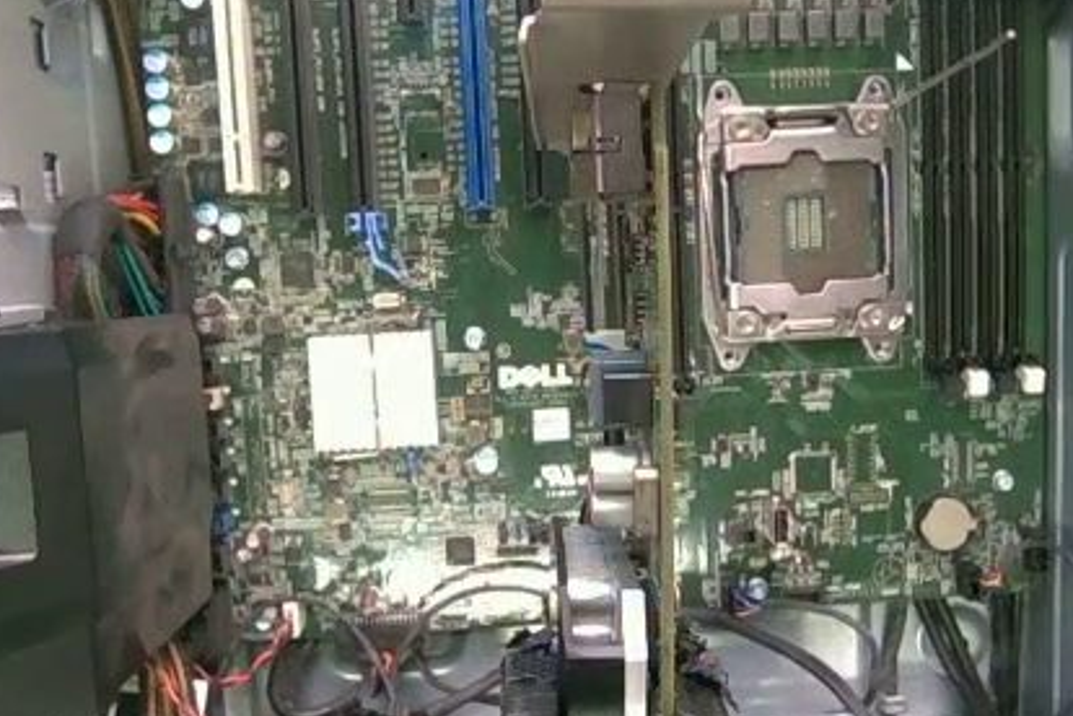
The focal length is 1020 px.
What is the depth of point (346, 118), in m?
0.357
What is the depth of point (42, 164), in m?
0.293
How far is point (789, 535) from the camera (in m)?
0.380
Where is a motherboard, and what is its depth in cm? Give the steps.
Pixel: (426, 304)
Edge pixels: (166, 224), (1042, 168)
Size in the image = √((1042 - 166)² + (224 - 168)²) = 878 px
Physical size ≈ 31.1 cm
Depth = focal length × physical size / size in the image = 1020 × 31.1 / 878 = 36.1 cm
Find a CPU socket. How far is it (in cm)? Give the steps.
Pixel: (802, 188)
Edge pixels: (799, 107), (807, 338)
Size in the image = √((807 - 799)² + (338 - 107)²) = 231 px
Physical size ≈ 8.2 cm
Depth = focal length × physical size / size in the image = 1020 × 8.2 / 231 = 36.2 cm
